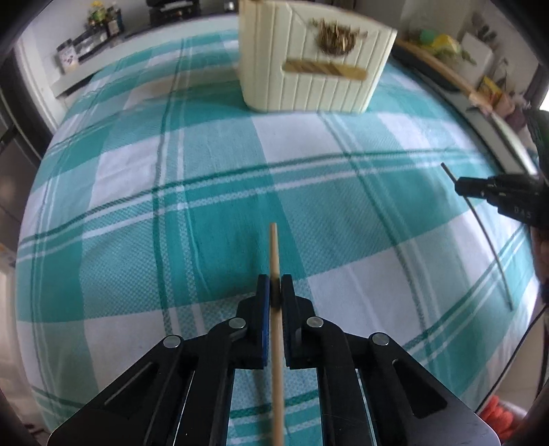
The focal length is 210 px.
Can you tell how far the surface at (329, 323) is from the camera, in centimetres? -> 7.7 cm from the camera.
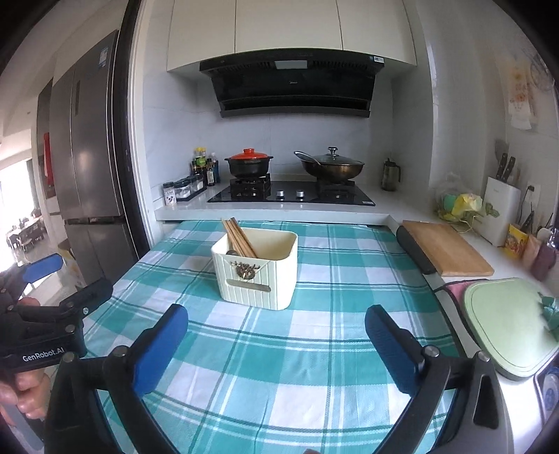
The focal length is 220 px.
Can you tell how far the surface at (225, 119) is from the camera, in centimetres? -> 120.8 cm from the camera.
